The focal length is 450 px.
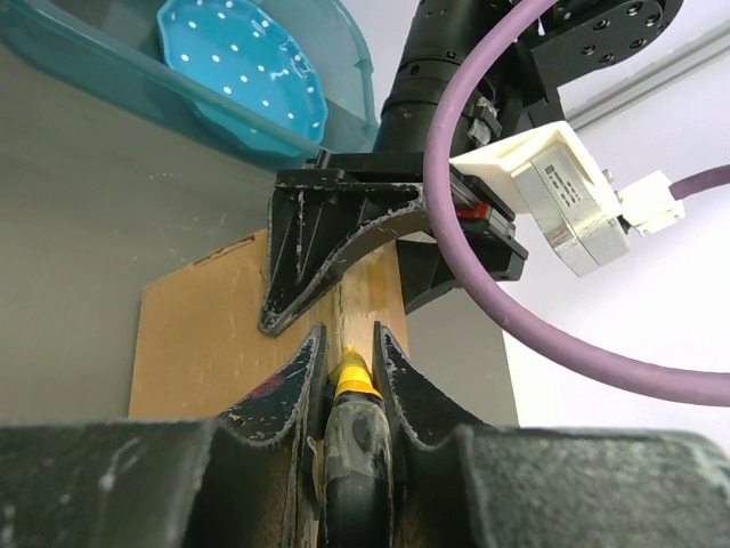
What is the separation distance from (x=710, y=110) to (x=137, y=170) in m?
0.711

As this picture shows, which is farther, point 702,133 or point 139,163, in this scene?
point 702,133

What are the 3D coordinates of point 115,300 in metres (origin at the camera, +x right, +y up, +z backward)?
(-0.183, -0.017, -0.326)

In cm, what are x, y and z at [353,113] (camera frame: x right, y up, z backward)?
(-1.4, 19.2, -52.2)

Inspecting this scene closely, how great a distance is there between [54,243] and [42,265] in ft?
0.059

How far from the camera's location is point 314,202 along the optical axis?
8.90 inches

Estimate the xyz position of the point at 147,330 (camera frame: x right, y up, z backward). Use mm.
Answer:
(-155, -38, -318)

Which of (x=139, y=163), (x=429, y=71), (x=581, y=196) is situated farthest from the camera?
(x=139, y=163)

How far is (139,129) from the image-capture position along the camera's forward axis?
384 millimetres

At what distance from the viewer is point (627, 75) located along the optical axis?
0.654 metres

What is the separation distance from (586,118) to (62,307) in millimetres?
742

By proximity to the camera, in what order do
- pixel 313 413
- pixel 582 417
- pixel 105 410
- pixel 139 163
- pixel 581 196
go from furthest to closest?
pixel 582 417
pixel 139 163
pixel 105 410
pixel 581 196
pixel 313 413

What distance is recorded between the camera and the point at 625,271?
2.069ft

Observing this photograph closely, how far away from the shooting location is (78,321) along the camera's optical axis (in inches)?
12.01

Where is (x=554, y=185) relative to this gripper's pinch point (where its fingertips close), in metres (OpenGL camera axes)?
(0.076, 0.055, -0.019)

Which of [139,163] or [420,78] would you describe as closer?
[420,78]

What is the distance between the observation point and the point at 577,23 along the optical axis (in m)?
0.197

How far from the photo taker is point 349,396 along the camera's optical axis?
99mm

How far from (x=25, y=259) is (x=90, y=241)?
4.3 cm

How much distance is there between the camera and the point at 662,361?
572 mm

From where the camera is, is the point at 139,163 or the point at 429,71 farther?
the point at 139,163

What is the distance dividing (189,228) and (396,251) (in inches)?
8.25

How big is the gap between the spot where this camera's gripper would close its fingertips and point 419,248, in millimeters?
131

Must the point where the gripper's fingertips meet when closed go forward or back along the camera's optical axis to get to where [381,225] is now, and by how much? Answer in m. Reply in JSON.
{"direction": "forward", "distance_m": 0.042}

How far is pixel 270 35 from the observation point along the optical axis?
52.2 centimetres

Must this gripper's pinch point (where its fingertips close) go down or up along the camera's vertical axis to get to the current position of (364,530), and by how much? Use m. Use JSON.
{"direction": "down", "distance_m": 0.024}

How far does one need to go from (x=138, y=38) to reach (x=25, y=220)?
213 millimetres
